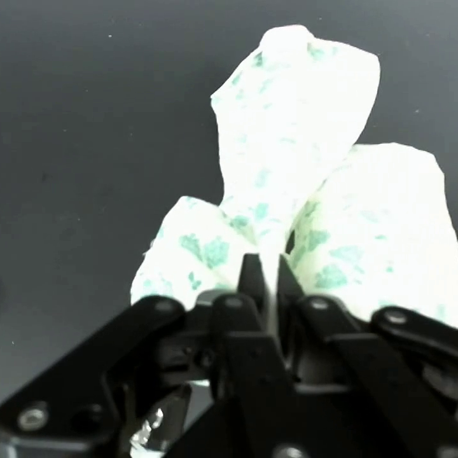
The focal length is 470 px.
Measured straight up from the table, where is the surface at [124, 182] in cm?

roughly 0.0 centimeters

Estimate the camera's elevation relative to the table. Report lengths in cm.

roughly 42.3 centimeters

